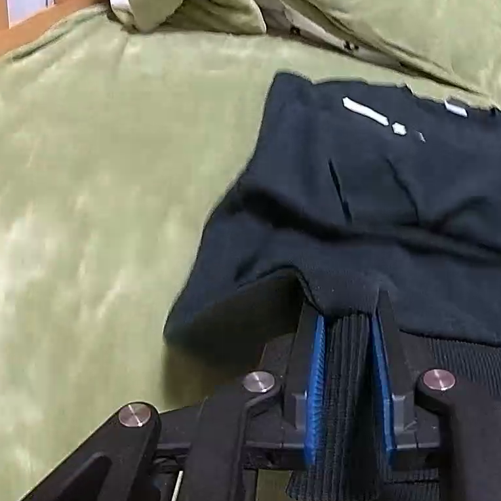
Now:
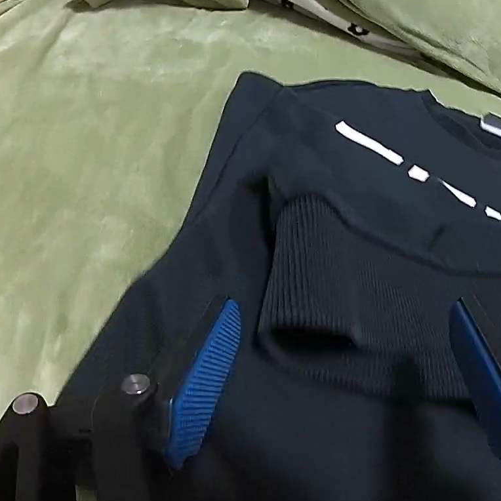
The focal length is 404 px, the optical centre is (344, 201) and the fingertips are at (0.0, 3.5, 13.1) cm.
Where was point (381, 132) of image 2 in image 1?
[374, 106]
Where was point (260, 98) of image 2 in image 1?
[292, 87]
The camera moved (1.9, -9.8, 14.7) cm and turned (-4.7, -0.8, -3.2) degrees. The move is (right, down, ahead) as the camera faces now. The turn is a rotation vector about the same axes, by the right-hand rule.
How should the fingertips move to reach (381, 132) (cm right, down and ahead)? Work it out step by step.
In image 1: (374, 106)
Lens distortion: small
Without the rotation = (374, 106) rotated by (4.7, 0.8, 3.2) degrees = (387, 72)
Parallax in y = 72 - 132 = -60 px
Pixels from centre = 72 - 201 = -129 px
Depth = (focal length · move down - pixels from centre · move ahead) / parallax = (404 · (-9.8) - (-129) · 14.7) / (-60) = (-3959.2 - (-1896.3)) / (-60) = -2062.9 / (-60) = 34.4 cm
Right of the camera = (x - centre x) · depth / focal length = (381 - 344) · 34.4 / 404 = 3.2 cm
Down from the camera = (y - centre y) · depth / focal length = (132 - 201) · 34.4 / 404 = -5.9 cm
Offset = (right, down, depth) - fingertips = (3.2, -5.9, 34.4) - (0.0, 3.5, 13.1) = (3.2, -9.4, 21.3) cm
Between the fingers? no
